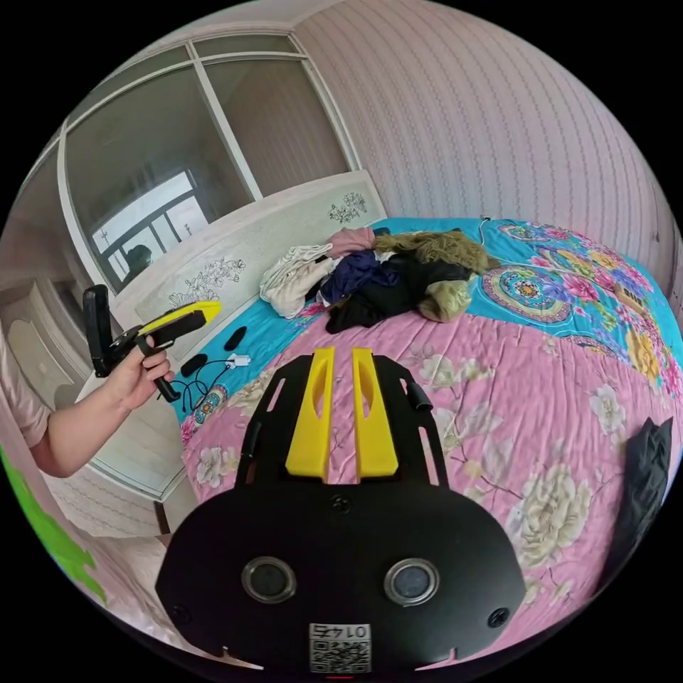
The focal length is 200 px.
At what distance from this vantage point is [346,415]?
0.422 m

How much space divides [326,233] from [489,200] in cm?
119.0

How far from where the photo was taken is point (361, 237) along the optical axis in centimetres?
92.5

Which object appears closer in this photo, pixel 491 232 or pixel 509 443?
pixel 509 443

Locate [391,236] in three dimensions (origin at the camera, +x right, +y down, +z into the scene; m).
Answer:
(0.243, -0.546, 0.848)

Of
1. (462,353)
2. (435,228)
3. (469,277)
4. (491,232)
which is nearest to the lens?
(462,353)

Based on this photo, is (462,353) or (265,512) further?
(462,353)

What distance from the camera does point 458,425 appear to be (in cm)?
32.9

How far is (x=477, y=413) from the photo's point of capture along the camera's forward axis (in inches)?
12.95

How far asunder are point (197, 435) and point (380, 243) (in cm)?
104.2

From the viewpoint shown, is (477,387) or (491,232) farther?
(491,232)

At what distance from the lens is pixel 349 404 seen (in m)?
0.443

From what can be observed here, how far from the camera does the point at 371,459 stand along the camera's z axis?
0.201 feet

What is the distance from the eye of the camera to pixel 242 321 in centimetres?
93.9

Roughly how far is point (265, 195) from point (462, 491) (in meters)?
1.648

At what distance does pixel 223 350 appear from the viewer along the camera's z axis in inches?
32.39

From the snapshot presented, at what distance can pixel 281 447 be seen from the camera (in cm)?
6.4

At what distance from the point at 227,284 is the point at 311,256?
0.485 metres

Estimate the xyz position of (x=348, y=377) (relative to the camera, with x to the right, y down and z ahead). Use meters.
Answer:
(0.018, 0.067, 0.496)

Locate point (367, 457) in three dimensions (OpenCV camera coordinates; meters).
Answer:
(0.009, 0.036, 0.062)

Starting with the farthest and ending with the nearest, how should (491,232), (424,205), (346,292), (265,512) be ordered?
(424,205)
(491,232)
(346,292)
(265,512)

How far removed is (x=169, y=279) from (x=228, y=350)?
47.7 cm

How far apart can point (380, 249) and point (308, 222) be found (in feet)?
1.929
